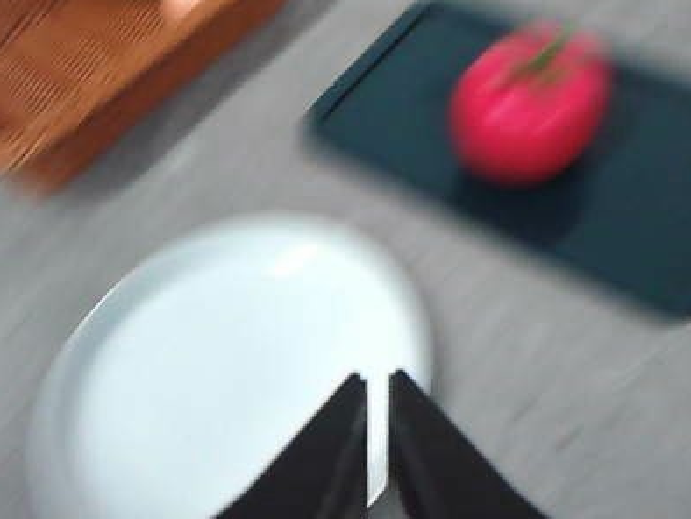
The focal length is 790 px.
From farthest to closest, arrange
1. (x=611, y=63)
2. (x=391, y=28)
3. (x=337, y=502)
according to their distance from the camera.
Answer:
(x=391, y=28) → (x=611, y=63) → (x=337, y=502)

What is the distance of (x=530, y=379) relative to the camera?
1.286 ft

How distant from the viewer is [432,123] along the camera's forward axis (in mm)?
496

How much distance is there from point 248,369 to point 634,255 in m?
0.212

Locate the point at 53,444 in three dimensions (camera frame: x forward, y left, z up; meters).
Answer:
(0.392, 0.139, -0.088)

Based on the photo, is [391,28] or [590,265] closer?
[590,265]

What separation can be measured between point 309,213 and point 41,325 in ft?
0.531

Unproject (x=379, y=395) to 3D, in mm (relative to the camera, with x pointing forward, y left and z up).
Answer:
(392, -17, -66)

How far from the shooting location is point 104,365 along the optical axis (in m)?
0.423

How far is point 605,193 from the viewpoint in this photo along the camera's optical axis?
1.458 ft

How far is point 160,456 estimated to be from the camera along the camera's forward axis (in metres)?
0.391

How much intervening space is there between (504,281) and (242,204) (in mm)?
165

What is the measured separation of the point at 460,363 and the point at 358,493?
0.302m

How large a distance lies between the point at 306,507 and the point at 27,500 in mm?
353

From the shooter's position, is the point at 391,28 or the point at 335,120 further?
the point at 391,28

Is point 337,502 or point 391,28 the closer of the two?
point 337,502

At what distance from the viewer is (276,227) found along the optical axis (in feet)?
1.466

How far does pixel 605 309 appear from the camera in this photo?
0.409 meters

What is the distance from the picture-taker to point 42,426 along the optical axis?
0.395m

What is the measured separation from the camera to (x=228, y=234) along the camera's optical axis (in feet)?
1.469

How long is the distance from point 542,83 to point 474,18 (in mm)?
160

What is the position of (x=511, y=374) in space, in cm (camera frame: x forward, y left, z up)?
(39.5, -8.3, -5.7)

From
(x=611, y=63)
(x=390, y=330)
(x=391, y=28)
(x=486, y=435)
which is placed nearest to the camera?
(x=486, y=435)
